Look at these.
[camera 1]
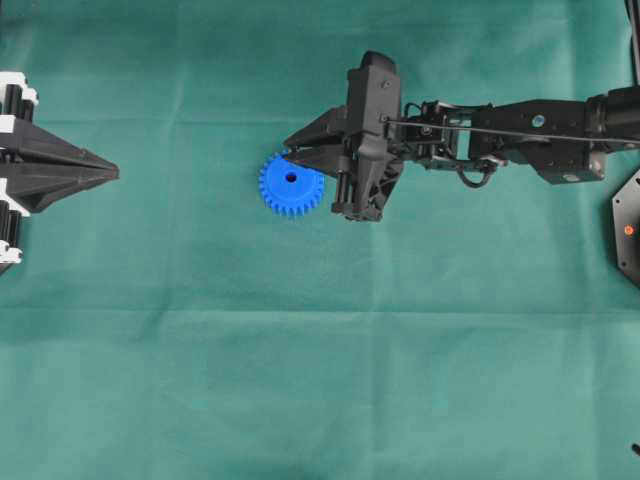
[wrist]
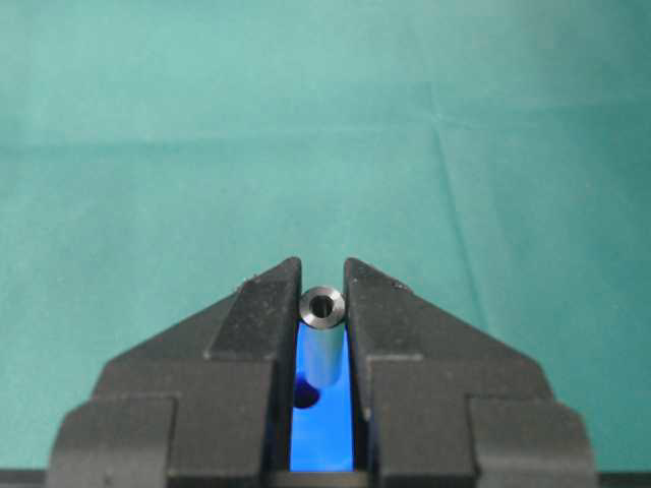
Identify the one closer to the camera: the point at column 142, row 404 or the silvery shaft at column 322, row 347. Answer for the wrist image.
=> the point at column 142, row 404
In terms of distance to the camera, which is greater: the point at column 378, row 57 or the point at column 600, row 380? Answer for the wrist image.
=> the point at column 378, row 57
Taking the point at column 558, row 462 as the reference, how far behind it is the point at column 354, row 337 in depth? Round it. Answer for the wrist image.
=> 4 cm
